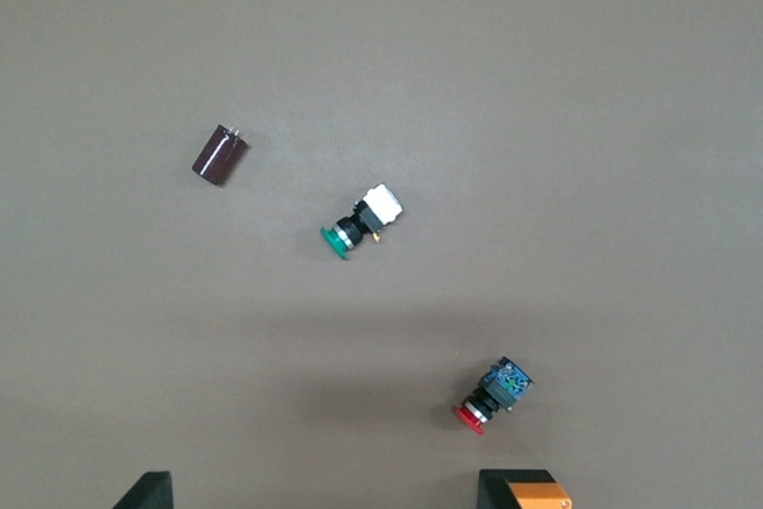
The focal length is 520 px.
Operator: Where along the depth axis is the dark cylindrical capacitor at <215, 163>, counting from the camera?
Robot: 49.5cm or so.
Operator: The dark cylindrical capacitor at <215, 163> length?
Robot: About 5.4cm, I think.
